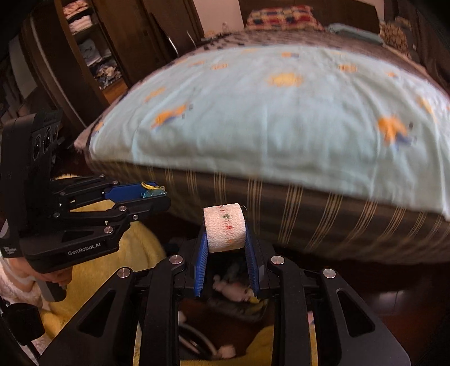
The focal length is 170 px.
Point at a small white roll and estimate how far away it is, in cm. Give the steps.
Location: (224, 221)
Opposite edges: (222, 205), (228, 250)
Size in the image = √((228 - 222)² + (250 - 205)²) = 45 px
Real size ≈ 3.1 cm
Distance = focal length × real size / size in the image = 170 × 3.1 / 45 = 11.7 cm
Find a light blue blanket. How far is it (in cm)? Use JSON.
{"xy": [321, 118], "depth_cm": 13.4}
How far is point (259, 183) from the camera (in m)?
0.161
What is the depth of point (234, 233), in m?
0.105
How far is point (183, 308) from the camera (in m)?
0.447
